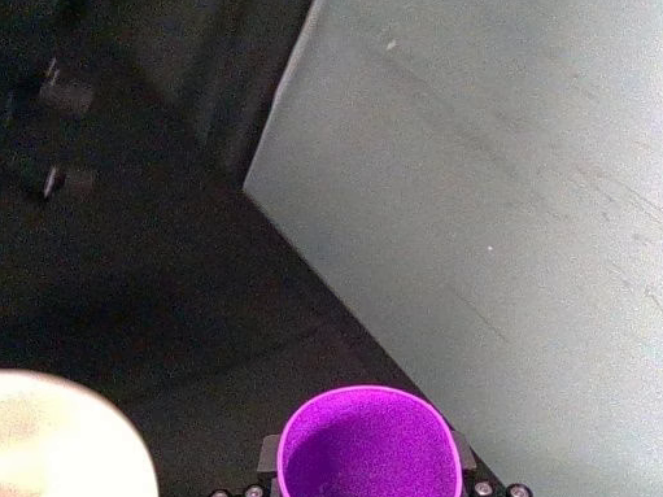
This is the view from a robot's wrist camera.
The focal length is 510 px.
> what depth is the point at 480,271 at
About 0.751 m.
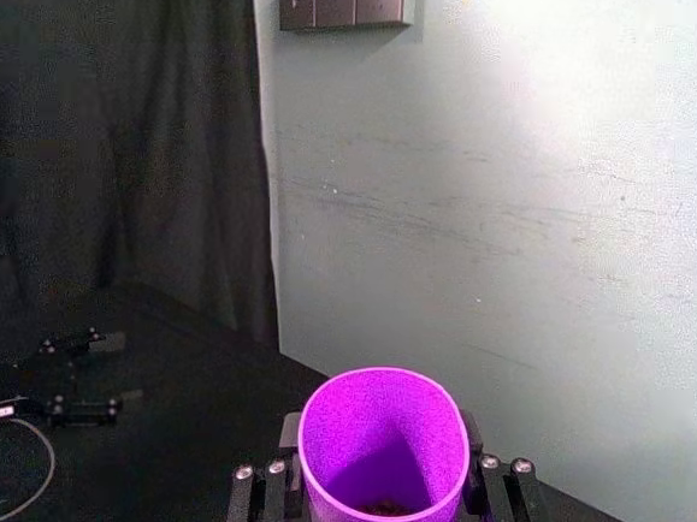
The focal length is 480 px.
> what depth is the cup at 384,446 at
About 0.167 m.
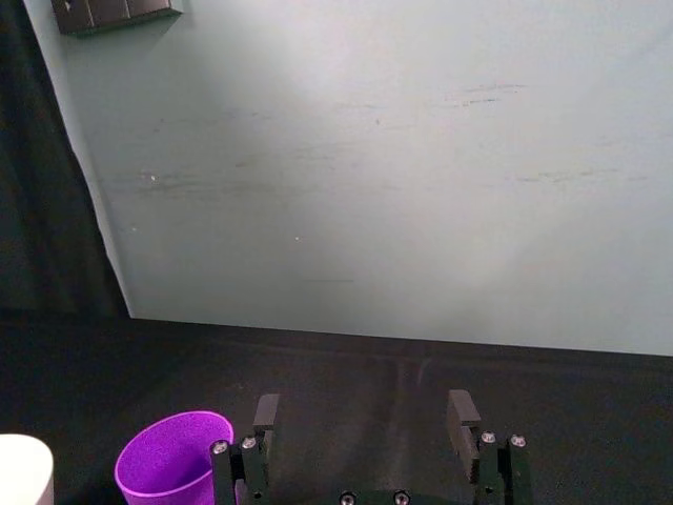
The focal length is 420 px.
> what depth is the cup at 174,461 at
About 0.259 m.
